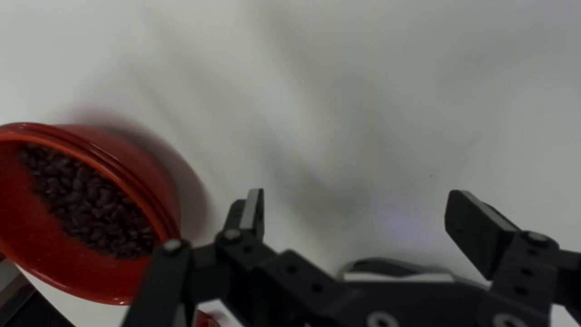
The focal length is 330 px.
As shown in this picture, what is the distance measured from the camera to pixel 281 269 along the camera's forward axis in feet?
0.300

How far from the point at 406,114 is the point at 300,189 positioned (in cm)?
9.2

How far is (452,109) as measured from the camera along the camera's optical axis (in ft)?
0.641

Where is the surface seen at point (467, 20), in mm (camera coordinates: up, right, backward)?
(74, 91, -171)

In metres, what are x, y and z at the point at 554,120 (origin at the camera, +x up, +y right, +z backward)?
(0.025, 0.148, -0.187)

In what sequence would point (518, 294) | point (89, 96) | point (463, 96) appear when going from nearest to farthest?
point (518, 294), point (463, 96), point (89, 96)

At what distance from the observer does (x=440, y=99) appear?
19.4cm

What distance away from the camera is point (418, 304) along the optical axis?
3.45 inches

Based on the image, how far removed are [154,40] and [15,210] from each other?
19.8cm

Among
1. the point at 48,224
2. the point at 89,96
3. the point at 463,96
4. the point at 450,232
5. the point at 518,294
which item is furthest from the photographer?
the point at 48,224

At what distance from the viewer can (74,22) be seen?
221mm

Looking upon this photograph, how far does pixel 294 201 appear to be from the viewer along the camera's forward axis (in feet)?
0.842

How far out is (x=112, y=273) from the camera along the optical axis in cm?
29.1

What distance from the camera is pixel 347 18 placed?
0.183 meters

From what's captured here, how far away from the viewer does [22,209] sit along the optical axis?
28.3 centimetres

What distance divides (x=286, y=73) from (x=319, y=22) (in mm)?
35

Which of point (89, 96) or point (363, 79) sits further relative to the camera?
point (89, 96)

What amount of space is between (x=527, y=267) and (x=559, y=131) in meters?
0.138

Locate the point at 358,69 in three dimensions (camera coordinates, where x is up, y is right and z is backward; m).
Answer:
(0.056, 0.040, -0.195)

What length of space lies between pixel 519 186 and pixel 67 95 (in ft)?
1.062

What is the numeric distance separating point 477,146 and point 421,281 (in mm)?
139

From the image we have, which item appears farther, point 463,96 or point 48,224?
point 48,224

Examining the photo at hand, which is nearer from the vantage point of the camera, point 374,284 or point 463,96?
point 374,284
